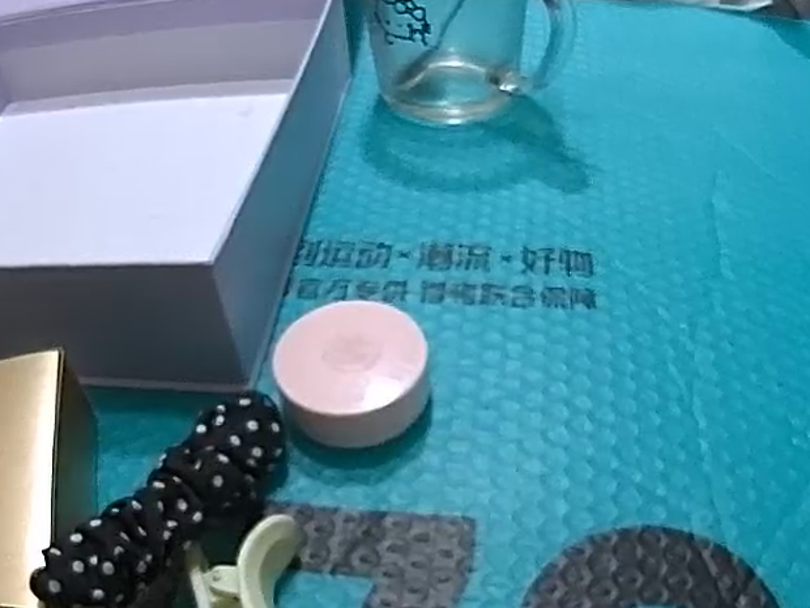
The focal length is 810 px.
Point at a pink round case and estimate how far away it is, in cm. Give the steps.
Location: (354, 374)
Endpoints: (274, 378), (429, 373)
Apparent size = √((429 − 274)² + (378 − 373)²) = 155 px
Actual size ≈ 4.9 cm
Distance from the camera = focal length × actual size / apparent size = 810 × 4.9 / 155 = 25.6 cm
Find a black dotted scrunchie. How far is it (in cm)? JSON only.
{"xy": [171, 505], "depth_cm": 21.0}
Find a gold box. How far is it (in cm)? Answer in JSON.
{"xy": [1, 492], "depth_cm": 21.0}
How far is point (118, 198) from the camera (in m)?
0.357
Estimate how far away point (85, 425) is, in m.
0.253
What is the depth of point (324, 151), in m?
0.362
